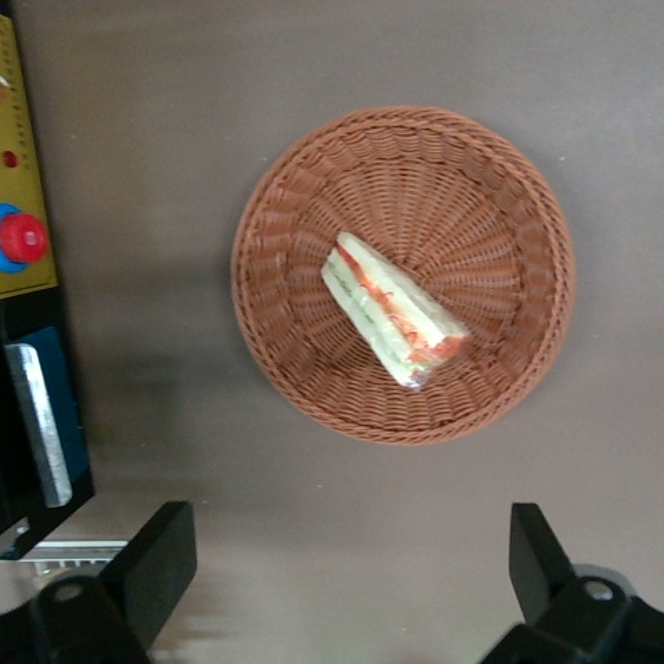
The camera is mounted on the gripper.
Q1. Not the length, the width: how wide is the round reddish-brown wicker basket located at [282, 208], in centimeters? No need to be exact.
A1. 29

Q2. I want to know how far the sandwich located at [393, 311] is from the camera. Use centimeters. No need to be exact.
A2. 42

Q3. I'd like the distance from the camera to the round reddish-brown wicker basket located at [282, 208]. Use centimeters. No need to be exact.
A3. 47

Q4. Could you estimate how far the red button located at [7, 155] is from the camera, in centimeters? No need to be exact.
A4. 46

